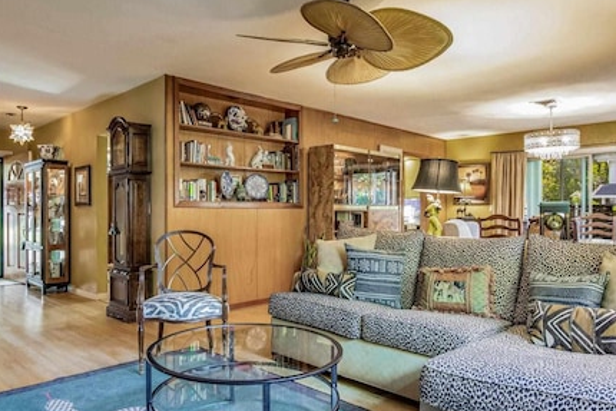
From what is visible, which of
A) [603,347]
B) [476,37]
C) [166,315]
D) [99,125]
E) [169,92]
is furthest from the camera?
[99,125]

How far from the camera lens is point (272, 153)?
223 inches

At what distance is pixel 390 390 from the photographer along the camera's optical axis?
261cm

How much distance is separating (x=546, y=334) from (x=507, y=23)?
2248 mm

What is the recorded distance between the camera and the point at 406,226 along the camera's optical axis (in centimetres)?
710

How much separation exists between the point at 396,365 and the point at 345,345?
333 mm

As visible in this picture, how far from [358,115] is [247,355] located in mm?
4628

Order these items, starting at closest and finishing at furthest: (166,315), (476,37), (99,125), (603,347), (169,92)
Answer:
1. (603,347)
2. (166,315)
3. (476,37)
4. (169,92)
5. (99,125)

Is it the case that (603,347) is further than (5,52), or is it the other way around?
(5,52)

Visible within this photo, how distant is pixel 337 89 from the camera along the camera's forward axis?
5183mm

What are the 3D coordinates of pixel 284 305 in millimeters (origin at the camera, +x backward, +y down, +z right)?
(-3184, 681, -168)

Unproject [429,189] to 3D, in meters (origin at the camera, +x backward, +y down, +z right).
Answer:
(-5.04, -0.16, 1.23)

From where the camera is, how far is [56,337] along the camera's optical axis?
12.4 ft

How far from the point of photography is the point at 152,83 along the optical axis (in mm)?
4677

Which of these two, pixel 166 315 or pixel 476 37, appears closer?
pixel 166 315

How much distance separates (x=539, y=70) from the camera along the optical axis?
4.60 metres

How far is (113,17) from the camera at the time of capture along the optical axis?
3.13 metres

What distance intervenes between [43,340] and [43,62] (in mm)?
2383

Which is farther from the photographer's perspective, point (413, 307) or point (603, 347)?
point (413, 307)

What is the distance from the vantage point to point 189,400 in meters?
2.14

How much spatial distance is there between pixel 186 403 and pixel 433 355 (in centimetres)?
124

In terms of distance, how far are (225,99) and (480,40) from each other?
2.66 m

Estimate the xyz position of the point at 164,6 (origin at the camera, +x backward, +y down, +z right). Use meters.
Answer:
(-2.98, -1.25, -0.92)
